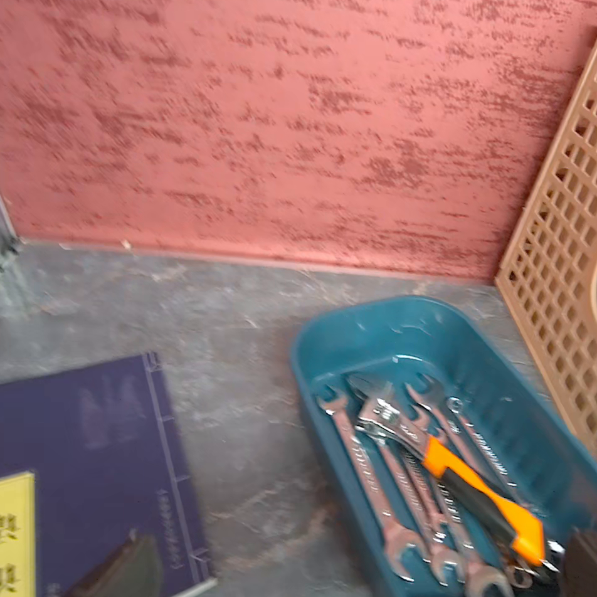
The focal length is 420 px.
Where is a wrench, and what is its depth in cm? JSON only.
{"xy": [400, 538], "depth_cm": 28.7}
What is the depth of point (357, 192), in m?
0.480
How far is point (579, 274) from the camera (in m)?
0.382
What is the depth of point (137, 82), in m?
0.397
